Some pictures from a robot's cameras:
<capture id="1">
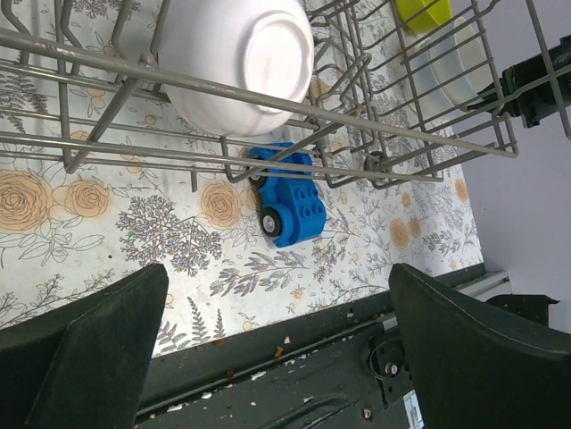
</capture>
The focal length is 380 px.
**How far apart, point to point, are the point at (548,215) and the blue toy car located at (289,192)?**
~20.9 inches

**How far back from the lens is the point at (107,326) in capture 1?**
The camera is 3.9 inches from the point at (107,326) in capture 1.

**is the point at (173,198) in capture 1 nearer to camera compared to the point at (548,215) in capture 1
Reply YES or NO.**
YES.

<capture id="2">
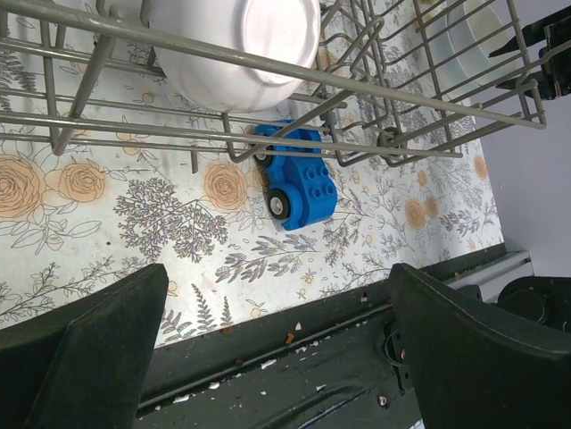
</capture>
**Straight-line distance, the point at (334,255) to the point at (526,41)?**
That's roughly 12.9 inches.

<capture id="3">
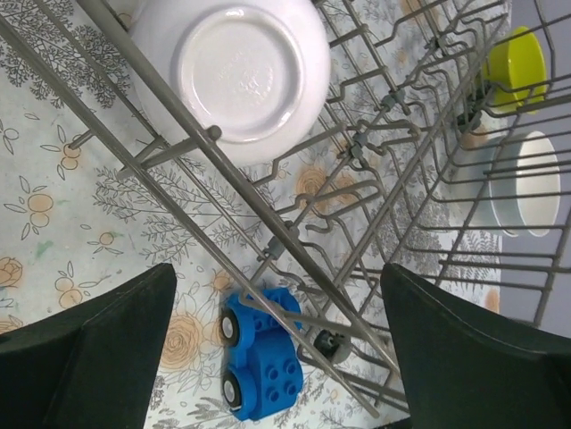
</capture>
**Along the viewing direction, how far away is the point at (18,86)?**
8.7 inches from the camera.

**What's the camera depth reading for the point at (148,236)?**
10.4 inches or so.

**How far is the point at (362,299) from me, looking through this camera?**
15.3 inches, roughly.

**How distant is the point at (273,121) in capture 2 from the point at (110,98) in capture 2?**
~5.6 inches

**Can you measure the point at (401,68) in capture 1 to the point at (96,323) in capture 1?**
It's about 23.9 inches.

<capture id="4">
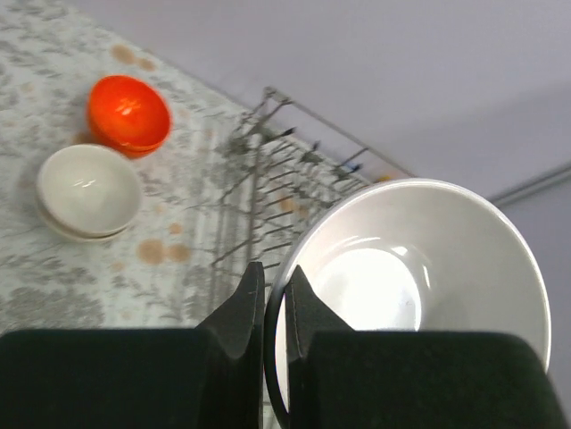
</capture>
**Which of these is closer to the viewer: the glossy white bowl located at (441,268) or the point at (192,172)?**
Pretty sure it's the glossy white bowl located at (441,268).

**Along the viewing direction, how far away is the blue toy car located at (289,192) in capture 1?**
13.2 inches or so.

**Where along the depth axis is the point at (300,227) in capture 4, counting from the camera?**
29.4 inches or so.

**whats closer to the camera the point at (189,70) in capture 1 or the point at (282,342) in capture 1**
The point at (189,70) in capture 1, by the look of it.

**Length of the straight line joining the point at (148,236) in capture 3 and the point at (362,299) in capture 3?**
My estimate is 8.9 inches.

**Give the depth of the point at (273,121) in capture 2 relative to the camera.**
Depth: 14.0 inches.

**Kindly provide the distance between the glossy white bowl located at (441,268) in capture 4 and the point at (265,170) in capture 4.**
Around 23.6 inches, point to point.

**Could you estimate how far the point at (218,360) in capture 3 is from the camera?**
Around 11.5 inches.

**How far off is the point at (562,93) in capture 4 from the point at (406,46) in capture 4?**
~12.4 inches

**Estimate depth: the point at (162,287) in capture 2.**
It's roughly 5.6 inches from the lens.

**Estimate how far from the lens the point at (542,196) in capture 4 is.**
Estimated at 35.8 inches.

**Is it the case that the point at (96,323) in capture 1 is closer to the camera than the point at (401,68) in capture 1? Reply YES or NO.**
YES.

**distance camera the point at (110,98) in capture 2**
The point at (110,98) in capture 2 sits about 10.6 inches away.

